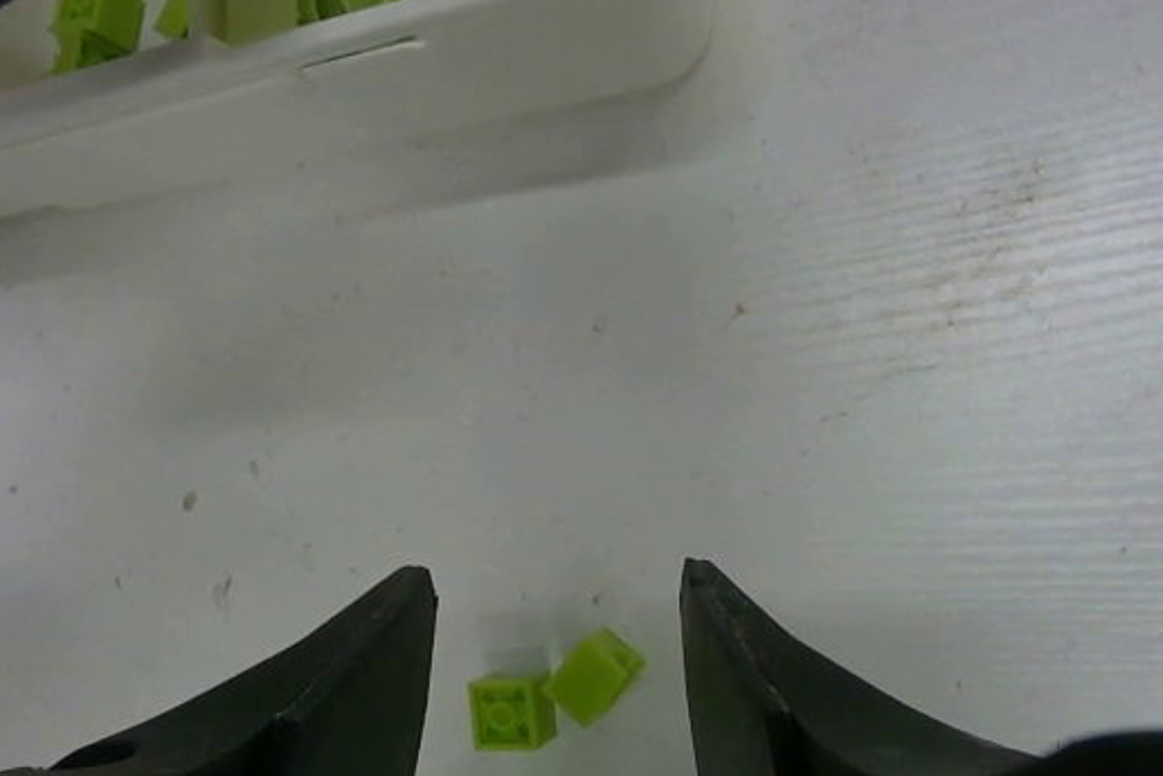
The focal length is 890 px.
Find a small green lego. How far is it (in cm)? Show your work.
Position in the image: (599, 669)
Endpoints: (565, 710), (622, 640)
Size in the image = √((622 - 565)² + (710 - 640)²) = 90 px
Physical size ≈ 2.0 cm
Depth = focal length · physical size / size in the image = 890 · 2.0 / 90 = 19.8 cm
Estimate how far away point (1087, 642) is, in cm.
17.2
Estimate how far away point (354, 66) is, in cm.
17.6
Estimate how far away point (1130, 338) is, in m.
0.17
